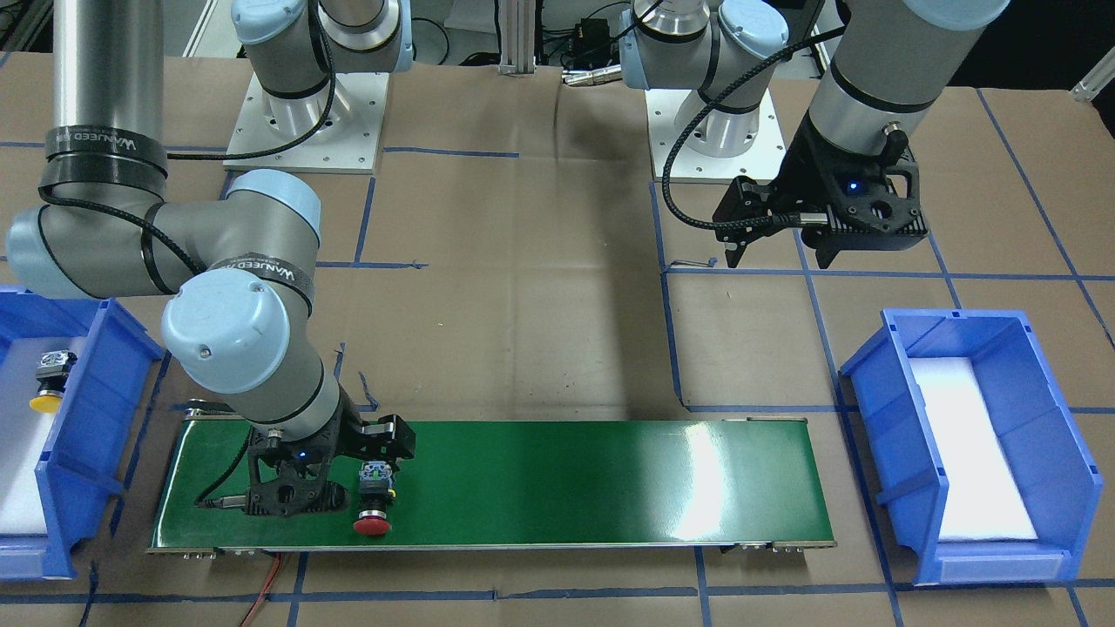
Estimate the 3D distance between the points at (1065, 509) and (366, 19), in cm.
109.8
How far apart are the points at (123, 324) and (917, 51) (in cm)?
89.4
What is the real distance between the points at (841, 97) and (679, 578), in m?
0.583
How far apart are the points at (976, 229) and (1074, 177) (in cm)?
28.2
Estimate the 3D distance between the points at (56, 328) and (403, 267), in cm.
46.6
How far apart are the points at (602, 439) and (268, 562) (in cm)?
43.3
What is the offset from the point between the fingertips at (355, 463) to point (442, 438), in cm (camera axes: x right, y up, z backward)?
8.2, 1.3, -7.8
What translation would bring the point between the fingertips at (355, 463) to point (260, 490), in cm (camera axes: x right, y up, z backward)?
-2.1, 2.0, 17.6
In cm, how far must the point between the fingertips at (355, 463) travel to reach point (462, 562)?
18.8
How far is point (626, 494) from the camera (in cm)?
73.9
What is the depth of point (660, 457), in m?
0.764
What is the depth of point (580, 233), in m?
1.014
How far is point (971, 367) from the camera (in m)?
0.878
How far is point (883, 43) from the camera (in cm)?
37.6
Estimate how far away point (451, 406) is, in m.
0.852
